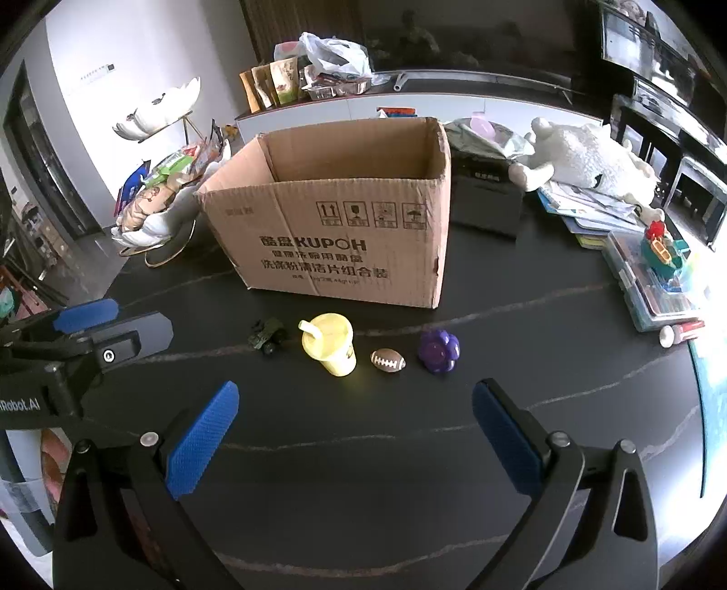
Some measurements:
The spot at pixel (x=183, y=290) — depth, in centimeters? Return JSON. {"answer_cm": 38.0}
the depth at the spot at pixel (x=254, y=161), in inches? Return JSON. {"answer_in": 12.1}
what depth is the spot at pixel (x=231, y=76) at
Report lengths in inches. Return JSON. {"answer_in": 87.1}
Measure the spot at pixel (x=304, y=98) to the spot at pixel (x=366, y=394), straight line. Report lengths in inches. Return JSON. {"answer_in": 58.8}
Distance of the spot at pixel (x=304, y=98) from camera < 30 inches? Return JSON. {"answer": false}
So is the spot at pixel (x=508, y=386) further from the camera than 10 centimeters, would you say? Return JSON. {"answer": true}
